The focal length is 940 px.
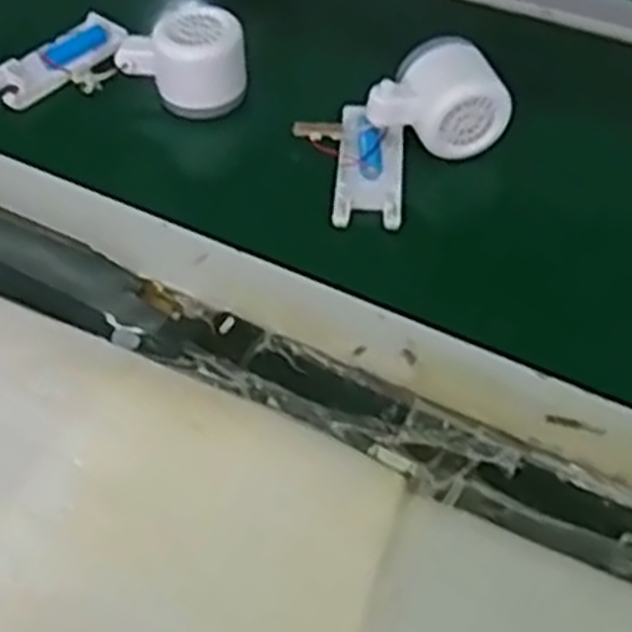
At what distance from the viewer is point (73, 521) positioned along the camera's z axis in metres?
0.413

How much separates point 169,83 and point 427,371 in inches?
10.37

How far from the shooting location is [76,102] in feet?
2.066

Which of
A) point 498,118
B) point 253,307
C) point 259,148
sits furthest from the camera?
point 259,148

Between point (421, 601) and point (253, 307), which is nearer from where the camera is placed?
point (421, 601)

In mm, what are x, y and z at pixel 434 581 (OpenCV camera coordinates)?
(50, 111, 411)

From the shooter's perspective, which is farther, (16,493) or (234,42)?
(234,42)

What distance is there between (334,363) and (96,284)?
13.5 cm

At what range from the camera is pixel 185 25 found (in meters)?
0.580

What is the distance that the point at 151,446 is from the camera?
42.8cm

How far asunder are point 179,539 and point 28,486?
7.7cm

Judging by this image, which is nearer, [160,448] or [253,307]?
[160,448]

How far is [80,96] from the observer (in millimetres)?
628

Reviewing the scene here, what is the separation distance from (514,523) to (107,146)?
371 millimetres

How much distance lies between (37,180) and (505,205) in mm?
300

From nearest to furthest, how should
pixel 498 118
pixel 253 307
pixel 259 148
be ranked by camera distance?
pixel 253 307 → pixel 498 118 → pixel 259 148

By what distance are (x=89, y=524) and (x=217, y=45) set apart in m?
0.316

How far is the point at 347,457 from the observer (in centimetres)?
43.4

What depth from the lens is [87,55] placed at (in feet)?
2.112

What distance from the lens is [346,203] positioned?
0.543 metres

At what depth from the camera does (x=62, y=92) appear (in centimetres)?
63.1

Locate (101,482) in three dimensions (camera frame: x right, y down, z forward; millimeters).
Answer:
(-95, 73, 422)

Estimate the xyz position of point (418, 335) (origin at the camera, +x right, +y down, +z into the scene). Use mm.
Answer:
(53, 10, 494)
